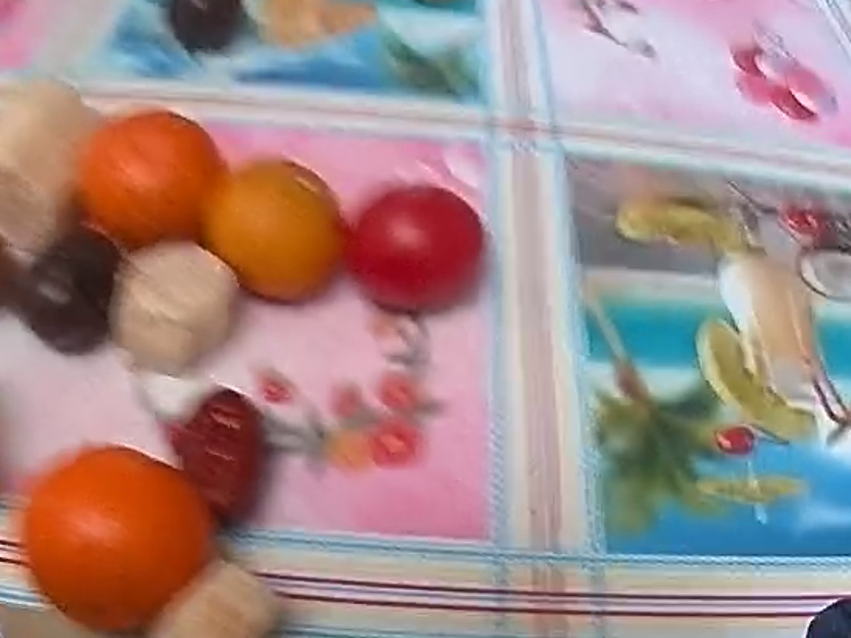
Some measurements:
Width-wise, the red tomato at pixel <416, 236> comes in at 3.1cm.
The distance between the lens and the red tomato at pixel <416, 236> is 21.2cm.
